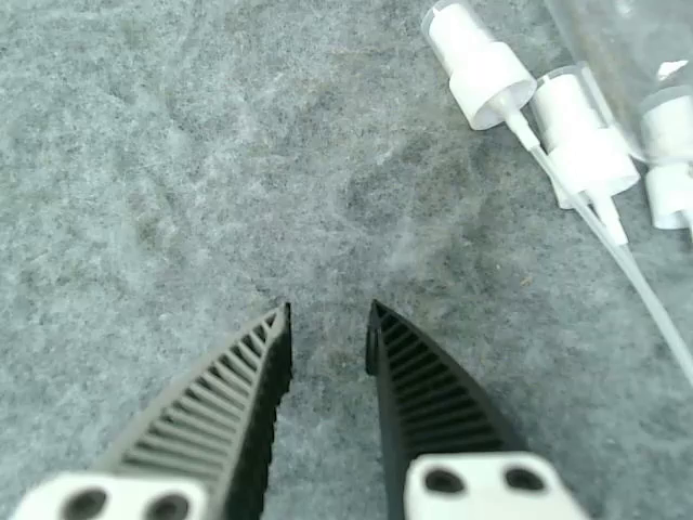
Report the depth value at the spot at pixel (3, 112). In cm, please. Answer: Close to 16.4 cm.
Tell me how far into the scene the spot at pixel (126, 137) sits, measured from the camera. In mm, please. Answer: Around 160 mm.
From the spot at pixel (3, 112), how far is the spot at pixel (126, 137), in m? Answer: roughly 0.045 m
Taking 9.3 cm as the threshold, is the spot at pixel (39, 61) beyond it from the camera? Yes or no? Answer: Yes.
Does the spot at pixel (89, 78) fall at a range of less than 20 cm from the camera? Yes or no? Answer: Yes.
